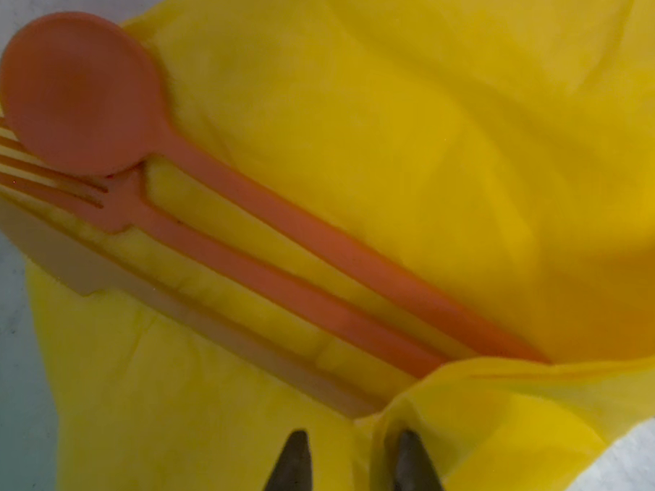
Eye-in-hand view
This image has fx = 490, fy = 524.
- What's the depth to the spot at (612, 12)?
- 10 centimeters
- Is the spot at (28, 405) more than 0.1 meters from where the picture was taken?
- Yes
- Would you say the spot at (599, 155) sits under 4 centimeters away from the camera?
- No
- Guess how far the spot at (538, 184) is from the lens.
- 11 centimeters
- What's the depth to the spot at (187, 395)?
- 15 centimeters
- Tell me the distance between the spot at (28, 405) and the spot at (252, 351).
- 9 centimeters
